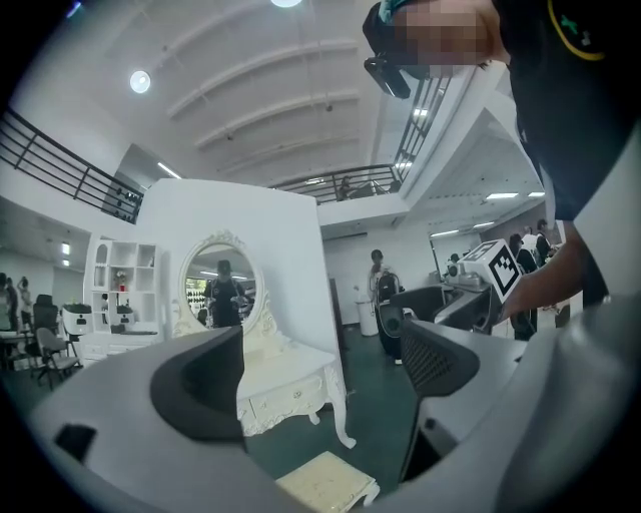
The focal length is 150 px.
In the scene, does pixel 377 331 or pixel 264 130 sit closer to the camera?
pixel 377 331

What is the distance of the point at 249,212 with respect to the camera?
1.480 meters

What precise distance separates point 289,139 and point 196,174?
3.313 m

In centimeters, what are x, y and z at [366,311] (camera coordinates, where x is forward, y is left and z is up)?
(298.6, -90.5, -119.5)

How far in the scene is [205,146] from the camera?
3550 mm

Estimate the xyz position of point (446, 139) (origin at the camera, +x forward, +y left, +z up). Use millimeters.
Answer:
(1262, -1500, 1393)

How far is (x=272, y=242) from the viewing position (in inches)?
53.86

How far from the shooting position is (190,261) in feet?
2.445

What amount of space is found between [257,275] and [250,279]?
0.198 feet

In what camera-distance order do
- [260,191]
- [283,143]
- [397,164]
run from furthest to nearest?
[283,143] → [397,164] → [260,191]

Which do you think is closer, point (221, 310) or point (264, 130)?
point (221, 310)

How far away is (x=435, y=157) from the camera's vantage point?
1.593 m

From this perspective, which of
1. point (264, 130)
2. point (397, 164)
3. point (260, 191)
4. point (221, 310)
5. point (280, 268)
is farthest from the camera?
point (264, 130)

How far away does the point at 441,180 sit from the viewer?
1.791 m

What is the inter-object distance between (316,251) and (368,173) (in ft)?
9.702

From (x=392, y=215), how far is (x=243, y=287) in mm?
3007

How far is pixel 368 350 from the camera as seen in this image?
7.511 feet

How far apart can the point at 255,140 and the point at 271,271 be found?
16.457 ft

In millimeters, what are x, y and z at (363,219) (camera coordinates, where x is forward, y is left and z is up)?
(3059, -842, 716)

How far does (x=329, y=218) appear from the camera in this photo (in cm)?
307.8

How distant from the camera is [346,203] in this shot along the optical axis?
3.050 meters

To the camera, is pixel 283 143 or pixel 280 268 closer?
pixel 280 268

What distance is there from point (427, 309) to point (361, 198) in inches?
122.94
